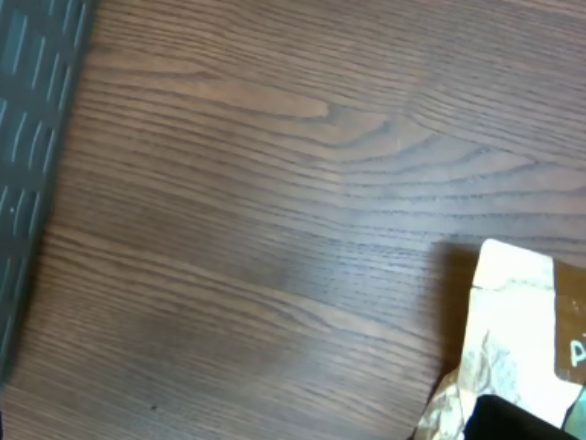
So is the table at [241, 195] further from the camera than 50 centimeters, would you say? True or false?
False.
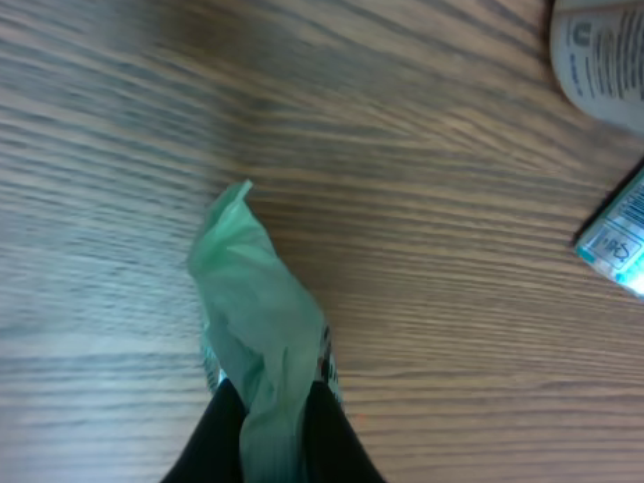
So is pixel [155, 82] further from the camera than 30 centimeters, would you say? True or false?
False.
